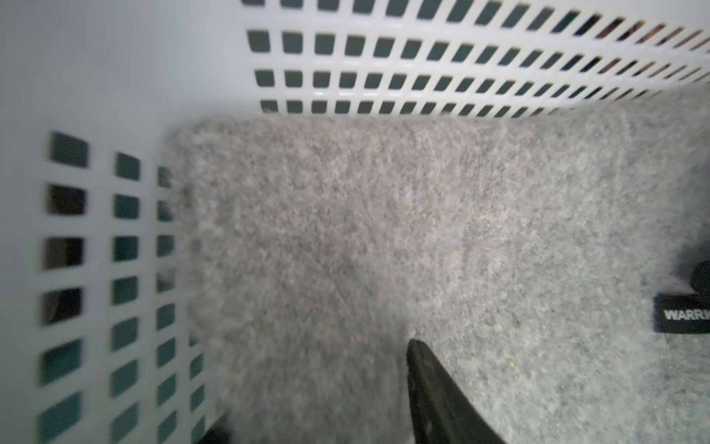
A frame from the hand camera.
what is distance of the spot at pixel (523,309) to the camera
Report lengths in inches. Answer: Approximately 4.5 inches.
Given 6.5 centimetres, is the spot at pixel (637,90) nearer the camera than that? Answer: no
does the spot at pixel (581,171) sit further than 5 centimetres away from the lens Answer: yes
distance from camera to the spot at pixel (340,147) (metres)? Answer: Roughly 0.102 metres from the viewpoint.
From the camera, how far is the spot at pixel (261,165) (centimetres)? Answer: Maybe 9.3 centimetres.
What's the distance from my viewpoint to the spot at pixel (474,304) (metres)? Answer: 0.110 metres.
